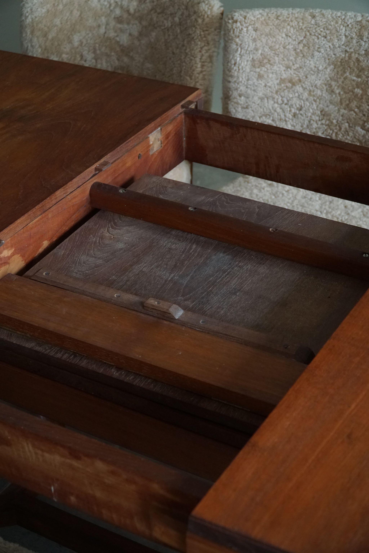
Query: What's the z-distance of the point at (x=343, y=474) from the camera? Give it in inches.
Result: 43.8 inches.
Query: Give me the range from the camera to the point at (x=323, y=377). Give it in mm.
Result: Roughly 1210 millimetres from the viewpoint.
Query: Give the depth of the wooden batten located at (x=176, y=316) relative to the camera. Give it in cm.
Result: Looks like 146.0 centimetres.
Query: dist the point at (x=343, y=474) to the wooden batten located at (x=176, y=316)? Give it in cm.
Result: It's about 42.9 centimetres.
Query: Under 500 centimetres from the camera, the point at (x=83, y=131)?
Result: yes
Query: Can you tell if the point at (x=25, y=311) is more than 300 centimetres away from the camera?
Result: no
